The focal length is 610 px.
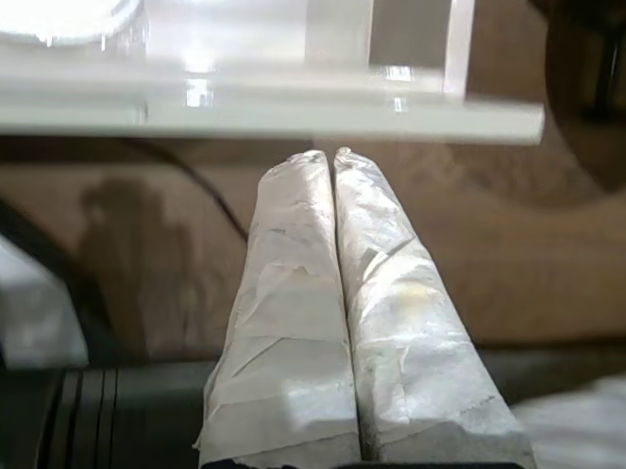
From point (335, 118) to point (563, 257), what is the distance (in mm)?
915

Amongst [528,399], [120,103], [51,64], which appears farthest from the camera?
[528,399]

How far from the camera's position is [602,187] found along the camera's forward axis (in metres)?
1.093

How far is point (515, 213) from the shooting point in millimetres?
1061

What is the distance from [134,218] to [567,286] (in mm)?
778

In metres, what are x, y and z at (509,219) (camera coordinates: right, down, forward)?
(0.335, -0.028, 1.062)

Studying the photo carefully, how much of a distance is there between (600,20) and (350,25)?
67.0cm

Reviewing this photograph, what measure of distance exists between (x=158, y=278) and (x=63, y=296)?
27.5 centimetres

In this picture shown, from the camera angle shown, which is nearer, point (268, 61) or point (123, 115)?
point (123, 115)

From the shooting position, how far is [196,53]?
1.590 ft

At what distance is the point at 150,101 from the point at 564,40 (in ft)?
2.922

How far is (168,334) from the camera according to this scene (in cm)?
96.8

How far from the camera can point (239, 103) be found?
11.76 inches

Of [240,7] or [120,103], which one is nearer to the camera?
[120,103]

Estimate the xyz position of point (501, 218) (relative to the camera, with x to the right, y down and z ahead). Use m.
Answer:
(0.320, -0.029, 1.057)

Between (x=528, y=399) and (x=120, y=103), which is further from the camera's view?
(x=528, y=399)

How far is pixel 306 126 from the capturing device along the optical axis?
1.017ft

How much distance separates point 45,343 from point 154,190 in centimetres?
30.4

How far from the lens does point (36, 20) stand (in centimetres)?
44.7

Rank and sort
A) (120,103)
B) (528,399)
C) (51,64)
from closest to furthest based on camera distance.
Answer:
(120,103), (51,64), (528,399)

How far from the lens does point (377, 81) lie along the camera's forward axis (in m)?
0.376

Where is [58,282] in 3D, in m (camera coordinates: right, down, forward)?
(-0.288, 0.054, 0.668)

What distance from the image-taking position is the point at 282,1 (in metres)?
0.489
